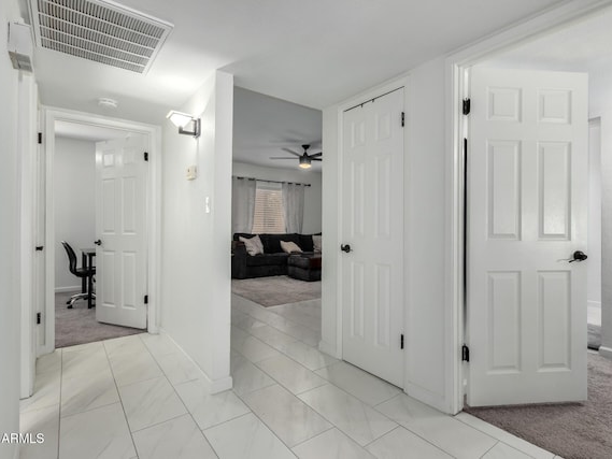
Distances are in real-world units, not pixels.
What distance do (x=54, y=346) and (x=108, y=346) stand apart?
0.44m

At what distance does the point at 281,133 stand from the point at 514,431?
176 inches

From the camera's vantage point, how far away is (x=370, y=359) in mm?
2461

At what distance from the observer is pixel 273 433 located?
1.73 m

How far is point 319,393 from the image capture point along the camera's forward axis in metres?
2.15

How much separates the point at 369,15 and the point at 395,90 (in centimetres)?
77

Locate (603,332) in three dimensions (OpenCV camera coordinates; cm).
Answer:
(268, 93, 273)

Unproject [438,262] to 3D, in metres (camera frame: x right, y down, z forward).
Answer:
(0.86, 0.22, 1.99)

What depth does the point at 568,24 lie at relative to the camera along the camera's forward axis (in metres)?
1.49

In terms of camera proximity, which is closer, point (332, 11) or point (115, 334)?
point (332, 11)

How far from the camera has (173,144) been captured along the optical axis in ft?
10.0

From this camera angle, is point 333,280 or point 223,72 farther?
point 333,280

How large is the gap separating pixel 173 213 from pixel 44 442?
1.88 meters

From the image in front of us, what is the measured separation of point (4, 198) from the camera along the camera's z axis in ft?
3.85

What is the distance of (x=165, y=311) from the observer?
326 cm

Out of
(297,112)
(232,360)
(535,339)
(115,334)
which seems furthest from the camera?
(297,112)

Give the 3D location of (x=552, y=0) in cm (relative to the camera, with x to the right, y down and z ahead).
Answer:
(116, -108, 143)

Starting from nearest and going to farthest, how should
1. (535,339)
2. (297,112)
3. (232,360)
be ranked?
(535,339) < (232,360) < (297,112)

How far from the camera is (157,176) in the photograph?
11.0 ft

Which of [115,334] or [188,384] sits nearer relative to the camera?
[188,384]

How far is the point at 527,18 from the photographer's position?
1567mm

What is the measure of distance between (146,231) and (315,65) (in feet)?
8.10

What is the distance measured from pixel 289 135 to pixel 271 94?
2.53 meters
